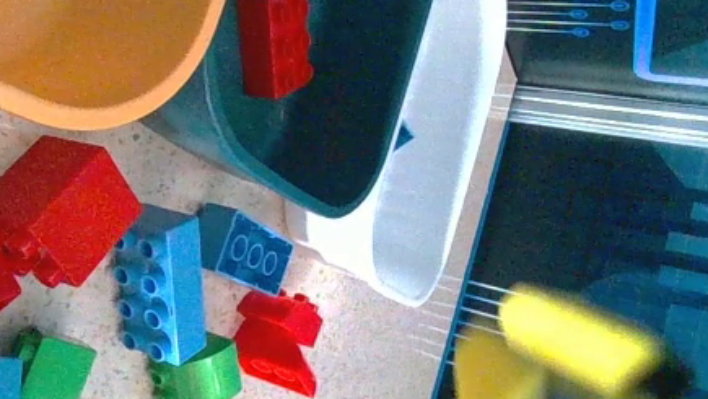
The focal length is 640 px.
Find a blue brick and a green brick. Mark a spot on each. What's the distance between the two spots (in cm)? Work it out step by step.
Blue brick: pixel (160, 251), depth ≈ 25.3 cm
Green brick: pixel (57, 365), depth ≈ 21.6 cm
Offset in the image plane ≈ 4.6 cm
Depth offset = 25.3 - 21.6 = 3.7 cm
Total distance = √(offset in the image plane² + depth offset²) = √(4.6² + 3.7²) = 5.9 cm
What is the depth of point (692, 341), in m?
0.731
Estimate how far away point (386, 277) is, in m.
0.445
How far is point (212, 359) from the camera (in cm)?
30.0
